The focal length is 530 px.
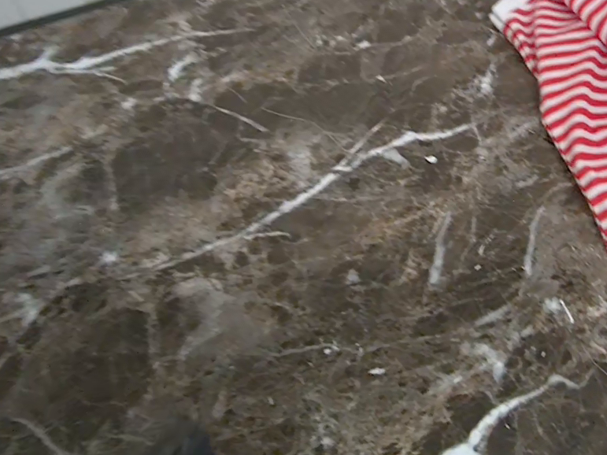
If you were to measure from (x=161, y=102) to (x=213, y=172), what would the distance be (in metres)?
0.070

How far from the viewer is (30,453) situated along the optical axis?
316 millimetres

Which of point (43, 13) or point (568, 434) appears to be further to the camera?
point (43, 13)

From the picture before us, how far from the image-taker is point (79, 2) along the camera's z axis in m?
0.487

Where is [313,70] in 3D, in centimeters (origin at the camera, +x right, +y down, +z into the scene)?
(0.8, -10.2, 37.7)

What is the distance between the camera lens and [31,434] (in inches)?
12.60

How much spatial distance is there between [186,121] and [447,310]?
0.209 metres

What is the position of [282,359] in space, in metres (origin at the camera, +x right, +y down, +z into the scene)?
(-0.007, 0.062, 0.299)

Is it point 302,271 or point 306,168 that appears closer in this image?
point 302,271

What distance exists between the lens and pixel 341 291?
0.304m

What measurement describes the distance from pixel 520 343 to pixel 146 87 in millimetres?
293

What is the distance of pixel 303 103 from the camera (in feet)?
1.203

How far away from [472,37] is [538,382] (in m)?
0.228

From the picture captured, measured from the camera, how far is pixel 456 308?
0.928ft

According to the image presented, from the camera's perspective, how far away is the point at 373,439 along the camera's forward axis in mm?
269

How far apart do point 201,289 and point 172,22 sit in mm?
204

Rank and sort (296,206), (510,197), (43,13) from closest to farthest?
(510,197) → (296,206) → (43,13)

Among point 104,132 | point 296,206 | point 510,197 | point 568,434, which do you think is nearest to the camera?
point 568,434

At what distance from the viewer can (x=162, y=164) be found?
1.221 ft

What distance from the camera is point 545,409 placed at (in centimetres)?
25.0

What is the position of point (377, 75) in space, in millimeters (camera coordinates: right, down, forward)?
(50, -98, 363)

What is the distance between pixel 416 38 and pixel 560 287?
199 millimetres

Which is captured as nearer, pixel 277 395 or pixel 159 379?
pixel 277 395
